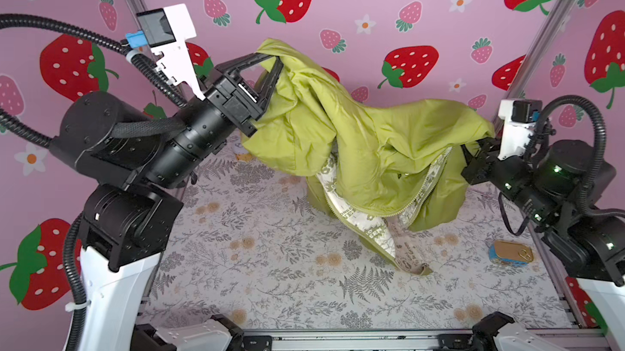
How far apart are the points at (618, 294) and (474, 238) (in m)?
0.59
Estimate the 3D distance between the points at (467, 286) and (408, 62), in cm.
71.5
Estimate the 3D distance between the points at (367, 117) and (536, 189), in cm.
25.9
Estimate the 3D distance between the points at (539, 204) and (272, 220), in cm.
74.0
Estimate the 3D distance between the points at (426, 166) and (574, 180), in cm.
21.8
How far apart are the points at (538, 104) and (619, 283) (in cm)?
24.1
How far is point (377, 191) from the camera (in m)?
0.54
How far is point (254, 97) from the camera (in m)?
0.35
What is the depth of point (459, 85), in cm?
113.4
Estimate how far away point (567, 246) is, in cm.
39.4
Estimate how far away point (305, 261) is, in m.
0.91
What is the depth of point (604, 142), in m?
0.33
